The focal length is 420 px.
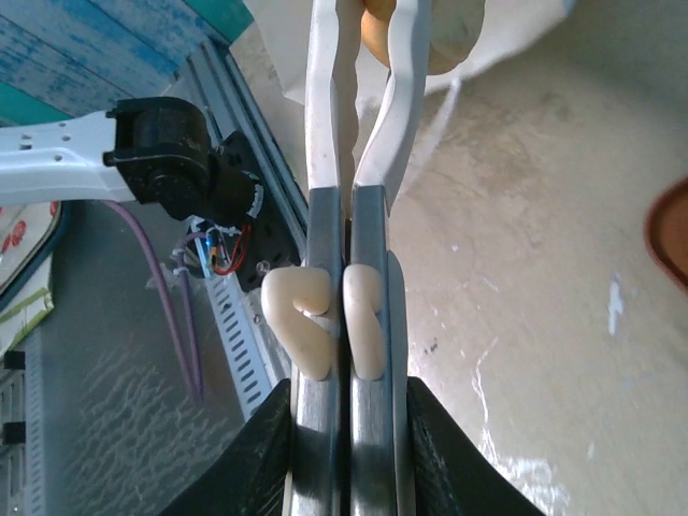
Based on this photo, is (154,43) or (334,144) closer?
(334,144)

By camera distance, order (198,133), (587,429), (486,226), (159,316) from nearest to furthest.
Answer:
(587,429), (486,226), (198,133), (159,316)

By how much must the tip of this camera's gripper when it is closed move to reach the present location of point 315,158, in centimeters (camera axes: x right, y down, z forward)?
(-0.9, -5.7, 1.1)

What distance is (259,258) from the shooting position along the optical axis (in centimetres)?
42.1

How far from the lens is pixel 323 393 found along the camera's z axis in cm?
8.1

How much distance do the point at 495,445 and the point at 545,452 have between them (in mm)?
30

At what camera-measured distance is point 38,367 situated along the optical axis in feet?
1.989

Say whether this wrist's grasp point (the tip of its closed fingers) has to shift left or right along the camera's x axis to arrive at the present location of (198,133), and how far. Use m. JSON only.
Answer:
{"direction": "left", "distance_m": 0.126}

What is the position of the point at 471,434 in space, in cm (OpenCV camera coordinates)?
(8.5, 11.9, 27.9)

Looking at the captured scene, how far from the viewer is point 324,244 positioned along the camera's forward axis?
0.094 metres

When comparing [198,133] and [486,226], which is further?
[198,133]

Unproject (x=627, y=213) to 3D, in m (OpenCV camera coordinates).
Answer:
(0.180, -0.027, 0.266)

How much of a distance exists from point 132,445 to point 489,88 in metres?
0.499

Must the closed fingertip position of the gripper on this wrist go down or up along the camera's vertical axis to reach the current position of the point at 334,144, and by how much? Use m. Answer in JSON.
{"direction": "up", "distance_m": 0.061}

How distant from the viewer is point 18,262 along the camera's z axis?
65.9cm

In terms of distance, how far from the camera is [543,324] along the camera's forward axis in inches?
10.80

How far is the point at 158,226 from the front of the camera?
54.5cm

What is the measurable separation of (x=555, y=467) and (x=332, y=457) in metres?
0.234

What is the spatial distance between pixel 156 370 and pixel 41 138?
26.1cm

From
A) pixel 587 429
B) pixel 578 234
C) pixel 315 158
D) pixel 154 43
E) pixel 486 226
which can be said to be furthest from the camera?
pixel 154 43

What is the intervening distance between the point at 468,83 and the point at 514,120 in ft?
0.193

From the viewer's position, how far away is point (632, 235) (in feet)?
0.856

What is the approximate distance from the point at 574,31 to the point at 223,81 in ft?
1.377

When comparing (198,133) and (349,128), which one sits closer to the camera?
(349,128)

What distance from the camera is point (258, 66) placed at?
20.68 inches

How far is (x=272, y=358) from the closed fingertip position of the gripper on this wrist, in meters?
0.304

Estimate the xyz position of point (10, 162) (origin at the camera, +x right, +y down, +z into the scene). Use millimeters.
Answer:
(-255, -71, 318)
